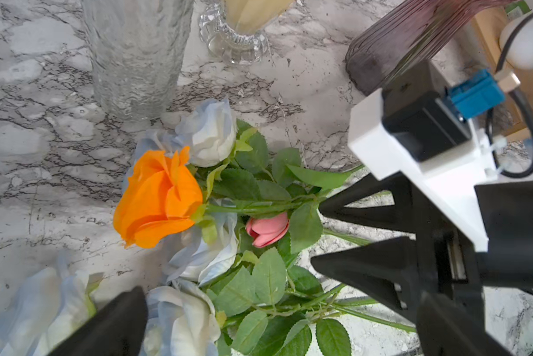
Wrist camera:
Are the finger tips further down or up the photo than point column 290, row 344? up
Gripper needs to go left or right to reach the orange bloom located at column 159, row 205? left
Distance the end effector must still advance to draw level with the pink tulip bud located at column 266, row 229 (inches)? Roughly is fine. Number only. 5
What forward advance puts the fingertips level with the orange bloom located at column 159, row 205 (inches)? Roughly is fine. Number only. 3
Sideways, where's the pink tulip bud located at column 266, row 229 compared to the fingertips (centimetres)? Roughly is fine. 1 left
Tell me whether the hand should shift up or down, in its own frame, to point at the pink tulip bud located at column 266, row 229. down
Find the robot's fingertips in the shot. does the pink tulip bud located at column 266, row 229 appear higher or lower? higher
